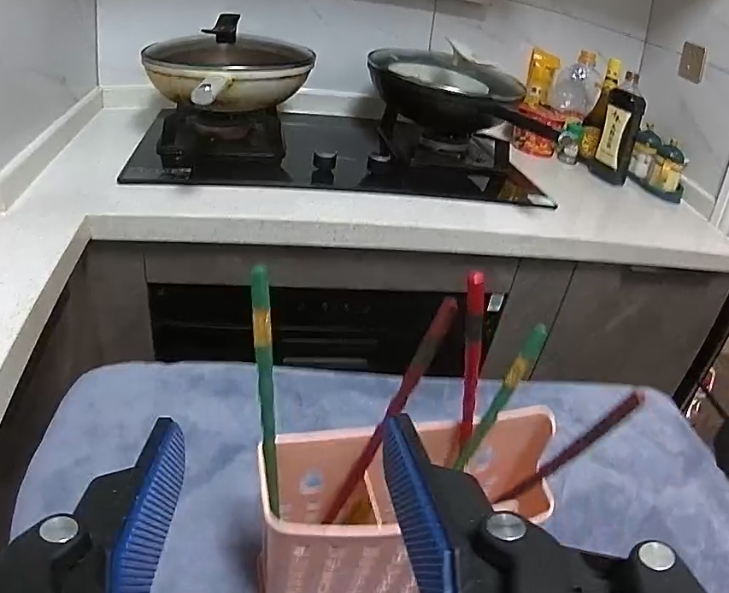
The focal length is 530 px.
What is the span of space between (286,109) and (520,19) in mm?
648

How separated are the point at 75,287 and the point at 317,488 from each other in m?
0.522

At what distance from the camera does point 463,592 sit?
0.225 ft

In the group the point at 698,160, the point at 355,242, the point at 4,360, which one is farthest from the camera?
the point at 698,160

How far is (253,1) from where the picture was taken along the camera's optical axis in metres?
1.043

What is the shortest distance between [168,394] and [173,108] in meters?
0.858

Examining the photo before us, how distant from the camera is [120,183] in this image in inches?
29.27

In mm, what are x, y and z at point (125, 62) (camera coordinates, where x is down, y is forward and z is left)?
(-557, 1057, 546)

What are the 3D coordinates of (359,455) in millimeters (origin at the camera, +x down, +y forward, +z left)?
(94, 303, 1)

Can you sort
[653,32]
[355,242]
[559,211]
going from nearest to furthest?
[355,242]
[559,211]
[653,32]

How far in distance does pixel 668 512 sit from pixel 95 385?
59.7cm

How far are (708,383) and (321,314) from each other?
1.109m

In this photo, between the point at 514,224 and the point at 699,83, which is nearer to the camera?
the point at 514,224

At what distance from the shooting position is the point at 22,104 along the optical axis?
662mm

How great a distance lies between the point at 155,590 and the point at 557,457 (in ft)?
0.937

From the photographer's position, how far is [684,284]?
0.972 meters

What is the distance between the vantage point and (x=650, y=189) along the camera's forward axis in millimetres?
1166

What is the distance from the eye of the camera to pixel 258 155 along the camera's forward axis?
0.888 metres

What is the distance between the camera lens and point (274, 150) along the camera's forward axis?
0.910 meters

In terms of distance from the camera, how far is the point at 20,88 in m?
0.648

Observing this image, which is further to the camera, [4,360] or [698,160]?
[698,160]

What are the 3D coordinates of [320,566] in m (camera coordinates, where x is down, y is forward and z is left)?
(0.154, 0.272, 0.021)

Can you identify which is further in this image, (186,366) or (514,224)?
(514,224)
